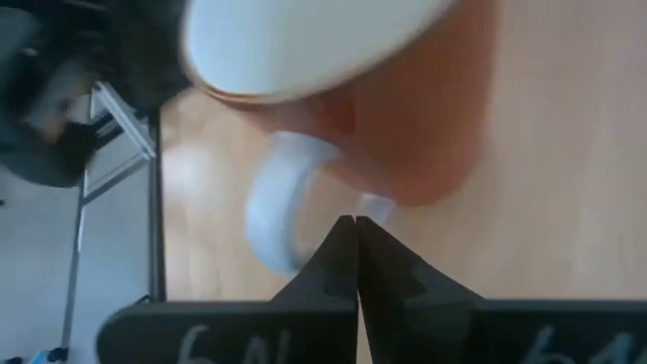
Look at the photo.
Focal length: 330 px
How far does the camera sit from the surface at [482, 258]? 28.0 centimeters
Quick one: how much further out is the surface at [546, 55] than the surface at [370, 268]? 23.6 centimeters
depth from camera for the surface at [447, 256] 29.3 centimeters
Say the depth of the surface at [19, 286]. 235.7 centimeters
Distance of the surface at [58, 301] from the lens? 206.9 centimeters
